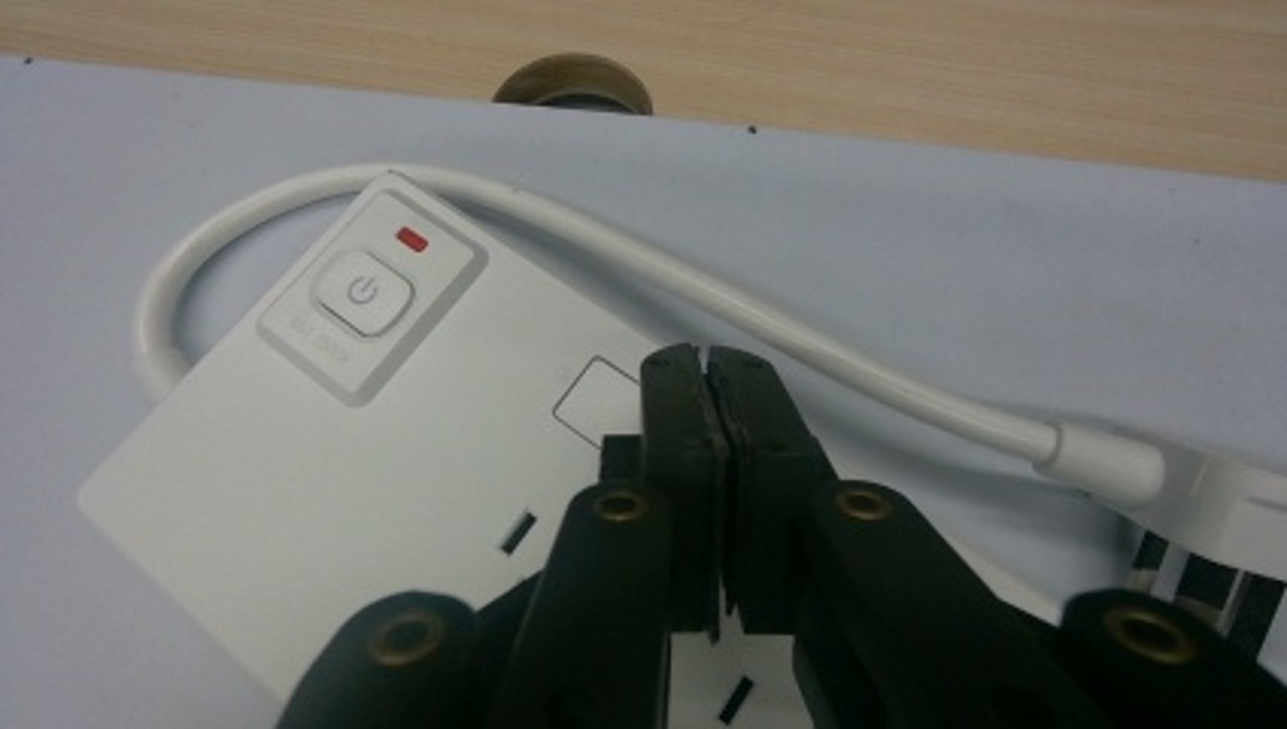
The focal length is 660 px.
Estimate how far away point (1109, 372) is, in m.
0.143
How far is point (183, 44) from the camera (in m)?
0.213
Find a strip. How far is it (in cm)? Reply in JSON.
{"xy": [350, 487], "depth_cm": 11.5}
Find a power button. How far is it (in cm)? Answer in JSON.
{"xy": [359, 293], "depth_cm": 12.5}
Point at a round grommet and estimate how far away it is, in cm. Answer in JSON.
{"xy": [572, 83], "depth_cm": 20.3}
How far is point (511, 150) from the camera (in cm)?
16.7
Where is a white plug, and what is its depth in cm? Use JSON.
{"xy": [1230, 527], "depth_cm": 10.1}
